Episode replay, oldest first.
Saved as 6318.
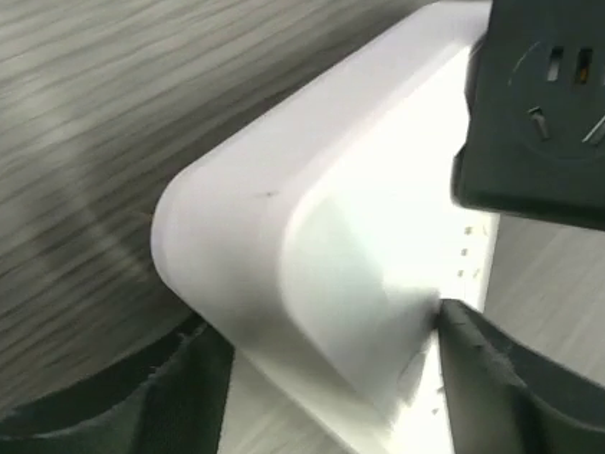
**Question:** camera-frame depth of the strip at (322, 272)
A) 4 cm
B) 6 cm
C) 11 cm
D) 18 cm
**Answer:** C) 11 cm

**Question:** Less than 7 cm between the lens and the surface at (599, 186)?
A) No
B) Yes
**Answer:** A) No

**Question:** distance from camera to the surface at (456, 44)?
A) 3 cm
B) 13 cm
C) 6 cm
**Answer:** B) 13 cm

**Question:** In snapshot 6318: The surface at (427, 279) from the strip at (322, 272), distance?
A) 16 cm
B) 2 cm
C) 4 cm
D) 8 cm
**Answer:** C) 4 cm

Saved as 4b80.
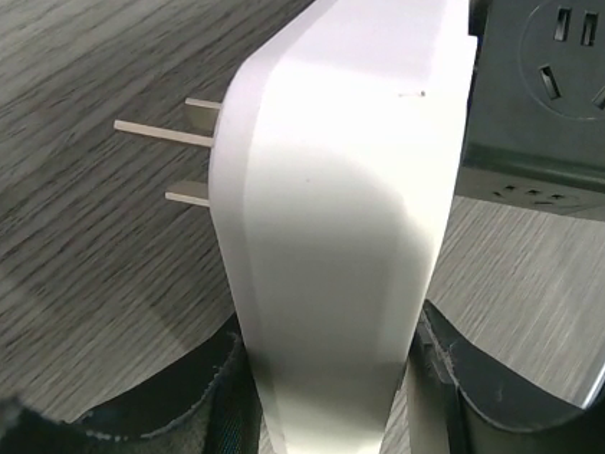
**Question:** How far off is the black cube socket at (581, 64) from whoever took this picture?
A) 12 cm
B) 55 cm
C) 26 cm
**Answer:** A) 12 cm

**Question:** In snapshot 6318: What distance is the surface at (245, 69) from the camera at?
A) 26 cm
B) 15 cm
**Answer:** B) 15 cm

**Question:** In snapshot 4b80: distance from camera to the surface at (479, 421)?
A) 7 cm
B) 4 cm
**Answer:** A) 7 cm

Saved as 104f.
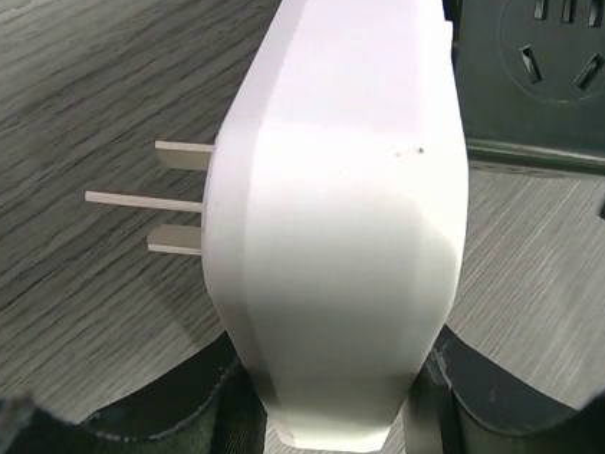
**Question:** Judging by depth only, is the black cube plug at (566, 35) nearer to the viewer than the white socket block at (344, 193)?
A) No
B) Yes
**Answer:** A) No

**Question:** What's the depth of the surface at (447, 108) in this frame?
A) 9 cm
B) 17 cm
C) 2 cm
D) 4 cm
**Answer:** A) 9 cm

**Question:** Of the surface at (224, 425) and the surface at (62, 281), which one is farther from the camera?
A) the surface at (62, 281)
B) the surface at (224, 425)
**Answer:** A) the surface at (62, 281)

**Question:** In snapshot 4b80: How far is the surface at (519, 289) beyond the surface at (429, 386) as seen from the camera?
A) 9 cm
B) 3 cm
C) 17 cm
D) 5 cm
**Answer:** C) 17 cm

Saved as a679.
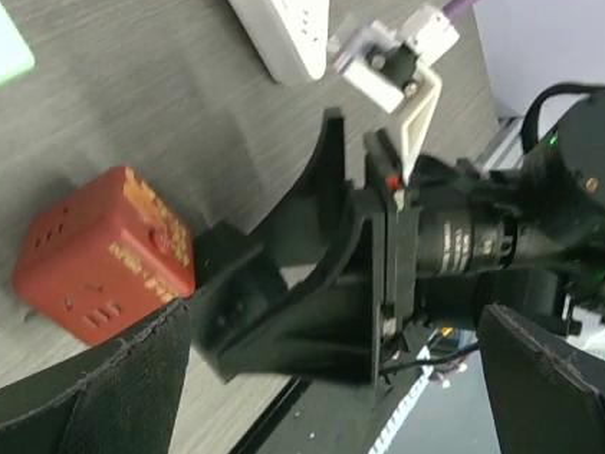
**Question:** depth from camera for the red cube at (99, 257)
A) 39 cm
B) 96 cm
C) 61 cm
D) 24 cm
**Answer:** D) 24 cm

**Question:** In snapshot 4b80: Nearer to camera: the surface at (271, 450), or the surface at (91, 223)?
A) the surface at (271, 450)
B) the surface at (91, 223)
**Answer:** B) the surface at (91, 223)

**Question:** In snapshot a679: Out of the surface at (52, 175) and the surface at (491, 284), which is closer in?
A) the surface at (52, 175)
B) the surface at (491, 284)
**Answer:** A) the surface at (52, 175)

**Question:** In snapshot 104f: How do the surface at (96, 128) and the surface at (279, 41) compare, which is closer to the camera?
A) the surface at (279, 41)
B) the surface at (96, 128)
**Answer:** A) the surface at (279, 41)

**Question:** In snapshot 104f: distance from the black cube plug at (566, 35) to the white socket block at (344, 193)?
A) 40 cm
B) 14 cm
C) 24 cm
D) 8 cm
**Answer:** D) 8 cm

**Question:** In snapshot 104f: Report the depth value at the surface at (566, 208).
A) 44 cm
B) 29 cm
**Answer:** B) 29 cm

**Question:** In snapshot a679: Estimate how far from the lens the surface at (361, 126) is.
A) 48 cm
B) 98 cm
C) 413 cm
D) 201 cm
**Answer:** A) 48 cm

